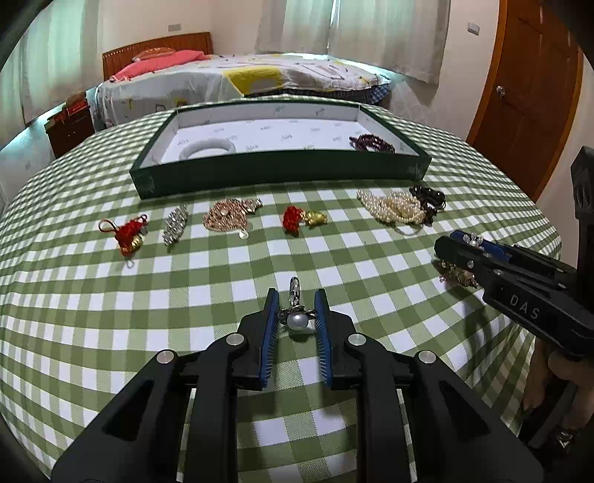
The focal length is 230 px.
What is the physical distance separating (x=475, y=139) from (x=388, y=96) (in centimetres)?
76.1

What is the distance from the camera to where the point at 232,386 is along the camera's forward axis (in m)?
0.06

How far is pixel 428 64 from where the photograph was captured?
103.0cm

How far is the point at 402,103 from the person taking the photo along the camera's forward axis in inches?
55.04

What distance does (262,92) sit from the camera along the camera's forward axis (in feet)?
1.94

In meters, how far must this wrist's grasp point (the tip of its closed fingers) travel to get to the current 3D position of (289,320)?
0.02

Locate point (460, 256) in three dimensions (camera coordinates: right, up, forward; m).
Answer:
(0.116, -0.011, 0.132)

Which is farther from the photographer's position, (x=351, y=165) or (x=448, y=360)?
(x=351, y=165)

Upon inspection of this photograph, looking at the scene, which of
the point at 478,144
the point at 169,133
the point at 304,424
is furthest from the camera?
the point at 478,144

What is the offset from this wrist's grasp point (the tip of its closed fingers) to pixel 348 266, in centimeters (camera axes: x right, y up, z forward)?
(3.6, 1.6, 2.7)

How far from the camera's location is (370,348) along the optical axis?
70 mm

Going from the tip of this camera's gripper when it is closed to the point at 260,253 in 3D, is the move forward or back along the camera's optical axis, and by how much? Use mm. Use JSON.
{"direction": "forward", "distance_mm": 29}

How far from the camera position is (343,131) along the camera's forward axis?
0.34 metres

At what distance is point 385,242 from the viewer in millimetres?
178

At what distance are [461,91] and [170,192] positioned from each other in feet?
6.15

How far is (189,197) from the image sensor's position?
19.6 cm

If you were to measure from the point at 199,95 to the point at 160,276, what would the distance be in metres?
0.65

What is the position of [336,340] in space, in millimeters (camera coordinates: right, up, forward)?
(15, -37, 78)

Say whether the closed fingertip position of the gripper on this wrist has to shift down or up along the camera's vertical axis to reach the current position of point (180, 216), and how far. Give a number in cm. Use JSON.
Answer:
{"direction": "up", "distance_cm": 5.5}

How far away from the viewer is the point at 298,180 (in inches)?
8.80

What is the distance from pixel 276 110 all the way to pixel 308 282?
1.056ft

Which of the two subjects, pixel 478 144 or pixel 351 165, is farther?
pixel 478 144

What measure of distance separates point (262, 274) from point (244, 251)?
2.3 cm

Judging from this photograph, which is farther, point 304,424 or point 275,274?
point 275,274

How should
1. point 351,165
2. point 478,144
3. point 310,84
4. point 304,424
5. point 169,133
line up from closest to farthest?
point 304,424
point 351,165
point 169,133
point 310,84
point 478,144

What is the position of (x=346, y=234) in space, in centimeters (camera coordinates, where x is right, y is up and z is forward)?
(4.0, 0.5, 18.1)

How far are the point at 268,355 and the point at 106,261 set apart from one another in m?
0.16
